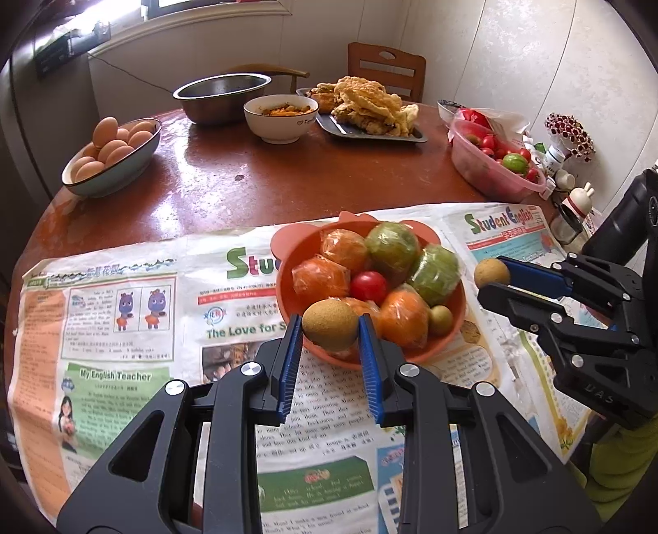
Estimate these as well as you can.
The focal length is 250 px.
steel basin pixel: (222, 97)
orange bowl (x, y): (288, 288)
the point at (352, 314) depth value: 11.5 cm
camera range to the red tomato located at (369, 286): 18.6 cm
